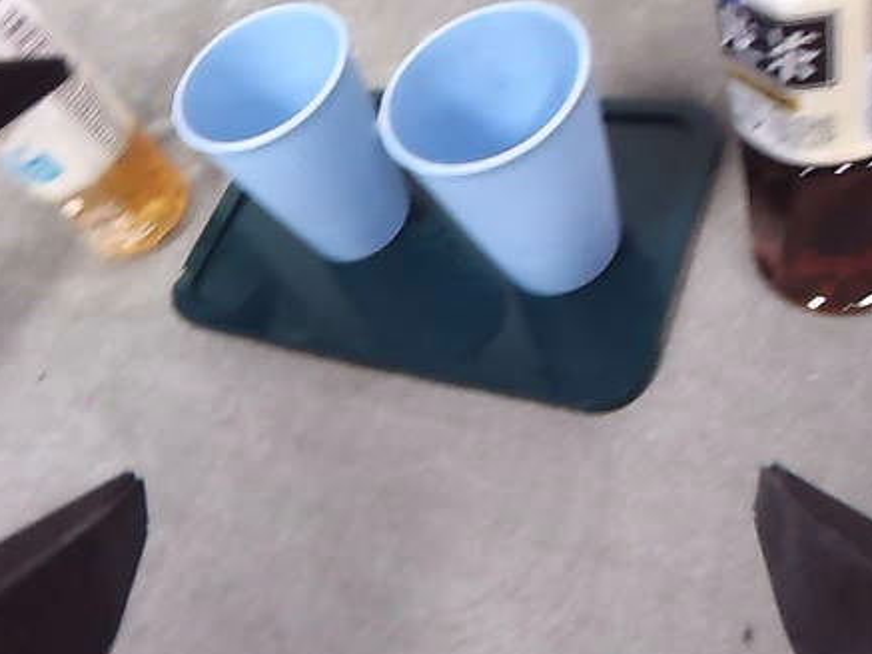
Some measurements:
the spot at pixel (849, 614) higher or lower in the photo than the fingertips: Lower
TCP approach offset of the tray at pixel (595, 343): 245 millimetres
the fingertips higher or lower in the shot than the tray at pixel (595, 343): Lower
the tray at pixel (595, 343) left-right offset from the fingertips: Right by 61 millimetres
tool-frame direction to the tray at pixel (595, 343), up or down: Down
